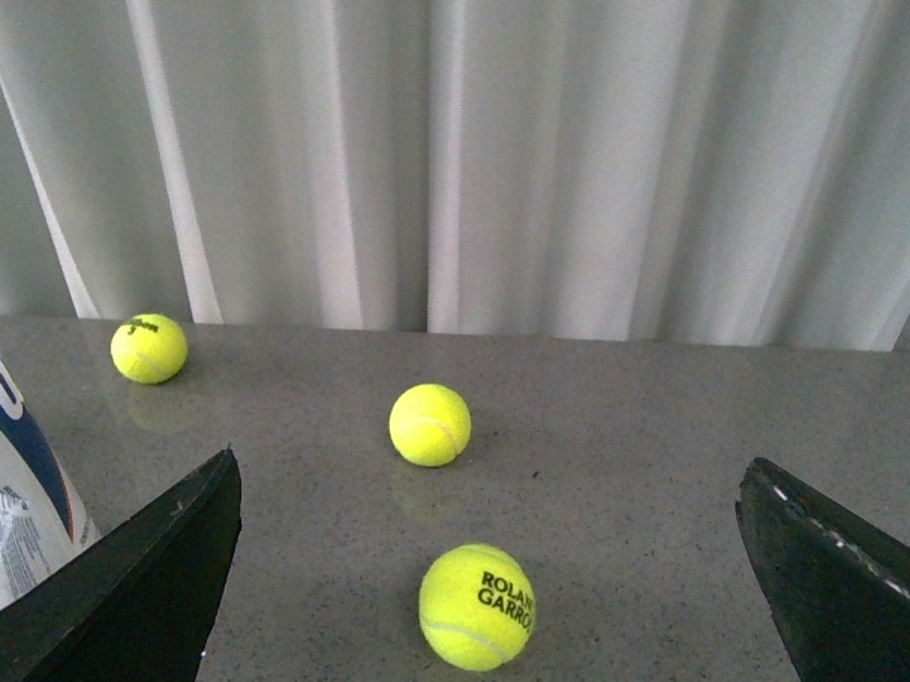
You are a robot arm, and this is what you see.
In the camera picture, the jaws need to travel toward the ball seen at (478,606) by going down.
Pointing the TCP at the can means moving it in the image down.
In the photo, the can is found to the left of the gripper.
